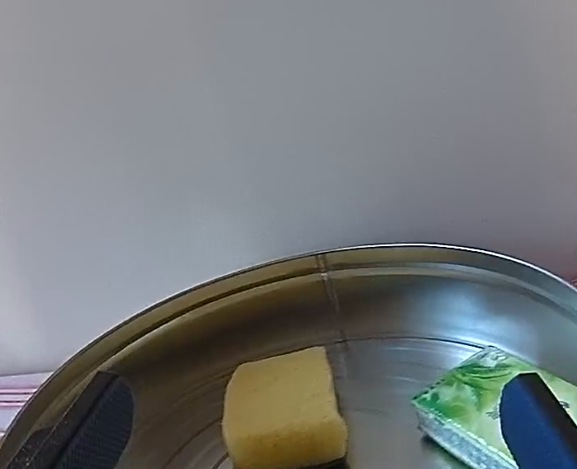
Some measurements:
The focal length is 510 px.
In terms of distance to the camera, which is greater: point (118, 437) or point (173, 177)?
point (173, 177)

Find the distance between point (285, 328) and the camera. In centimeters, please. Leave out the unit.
31.6

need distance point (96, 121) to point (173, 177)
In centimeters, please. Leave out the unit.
6.6

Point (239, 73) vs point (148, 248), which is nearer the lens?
point (239, 73)

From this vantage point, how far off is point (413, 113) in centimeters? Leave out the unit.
29.6

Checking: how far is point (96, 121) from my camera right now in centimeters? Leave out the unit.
31.8

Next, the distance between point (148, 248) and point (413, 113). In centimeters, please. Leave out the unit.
19.8

